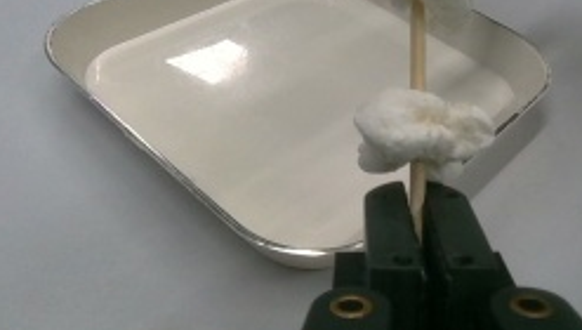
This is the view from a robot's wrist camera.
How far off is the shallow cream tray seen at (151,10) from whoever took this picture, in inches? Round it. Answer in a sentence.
It's roughly 9 inches from the lens.
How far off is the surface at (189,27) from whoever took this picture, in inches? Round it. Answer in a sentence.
It's roughly 9 inches from the lens.
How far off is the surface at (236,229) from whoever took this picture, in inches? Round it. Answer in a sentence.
It's roughly 5 inches from the lens.
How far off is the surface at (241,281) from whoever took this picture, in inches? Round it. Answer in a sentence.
It's roughly 6 inches from the lens.
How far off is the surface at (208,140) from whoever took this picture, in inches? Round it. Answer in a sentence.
It's roughly 7 inches from the lens.
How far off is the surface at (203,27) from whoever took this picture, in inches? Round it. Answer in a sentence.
It's roughly 9 inches from the lens.
